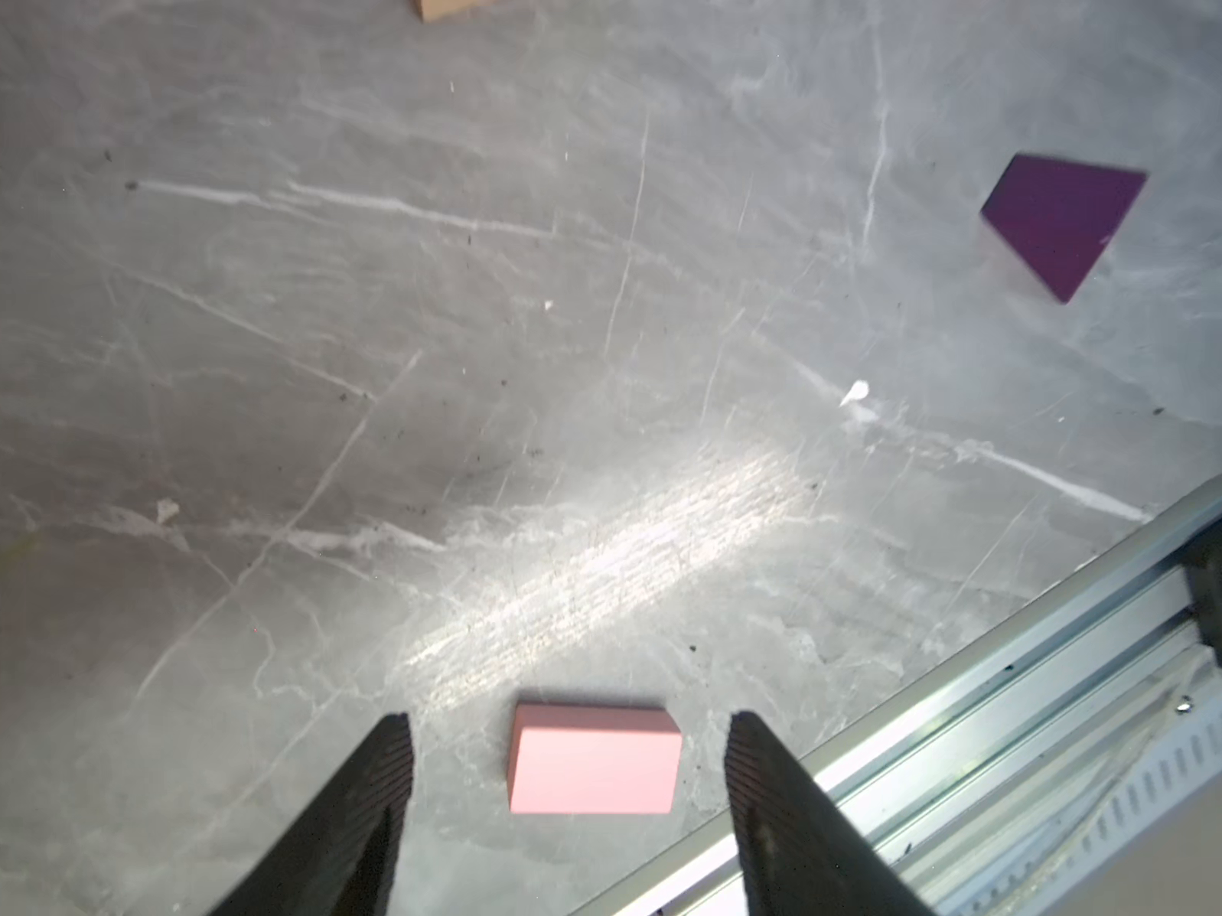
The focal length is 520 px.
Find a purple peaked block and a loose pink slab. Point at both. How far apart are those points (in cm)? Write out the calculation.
Purple peaked block: pixel (1060, 223), depth: about 19.6 cm
Loose pink slab: pixel (594, 758), depth: about 18.3 cm
Difference across the image: about 25.5 cm
Depth difference = 19.6 - 18.3 = 1.3 cm
Straight-line distance = sqrt(difference across the image^2 + depth difference^2) = sqrt(25.5^2 + 1.3^2) = 25.5 cm
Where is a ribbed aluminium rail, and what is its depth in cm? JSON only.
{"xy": [967, 754], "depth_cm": 23.6}
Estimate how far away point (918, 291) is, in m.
0.208
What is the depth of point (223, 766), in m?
0.172
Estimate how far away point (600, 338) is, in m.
0.184
